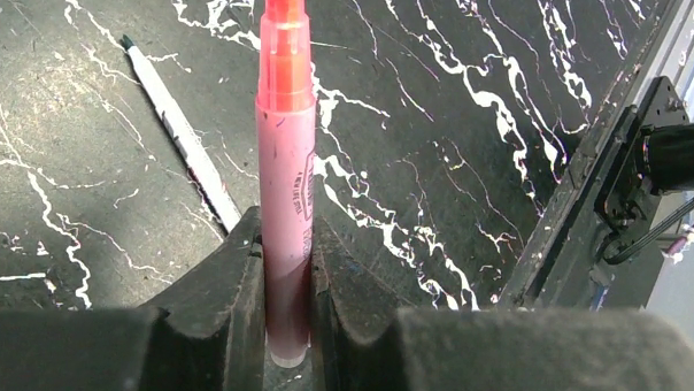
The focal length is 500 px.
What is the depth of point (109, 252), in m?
0.220
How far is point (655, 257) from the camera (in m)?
0.473
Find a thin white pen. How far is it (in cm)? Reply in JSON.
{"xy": [184, 136], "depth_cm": 23.4}
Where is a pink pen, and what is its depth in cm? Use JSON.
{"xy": [285, 98], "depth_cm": 8.6}
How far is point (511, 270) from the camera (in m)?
0.363
